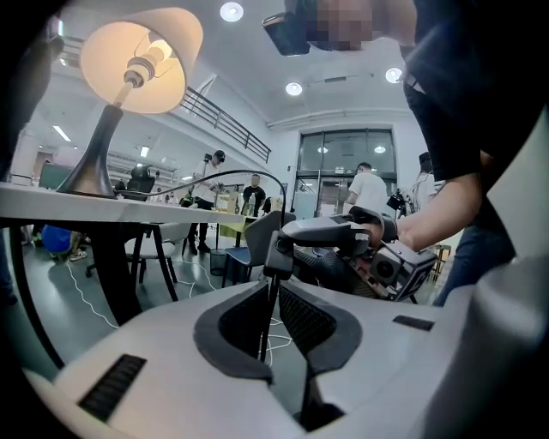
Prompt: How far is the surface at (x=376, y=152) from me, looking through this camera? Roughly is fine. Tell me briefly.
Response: The surface at (x=376, y=152) sits 343 cm from the camera.

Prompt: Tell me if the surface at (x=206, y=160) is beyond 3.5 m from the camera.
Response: no

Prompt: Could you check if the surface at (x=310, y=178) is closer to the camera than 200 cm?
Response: no

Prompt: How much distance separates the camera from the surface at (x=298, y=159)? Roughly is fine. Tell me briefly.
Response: The surface at (x=298, y=159) appears at a camera distance of 470 cm.

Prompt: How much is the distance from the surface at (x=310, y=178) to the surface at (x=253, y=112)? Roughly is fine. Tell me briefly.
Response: Between the surface at (x=310, y=178) and the surface at (x=253, y=112), the distance is 329 cm.

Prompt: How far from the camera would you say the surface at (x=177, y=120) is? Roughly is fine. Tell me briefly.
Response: The surface at (x=177, y=120) is at a depth of 194 cm.

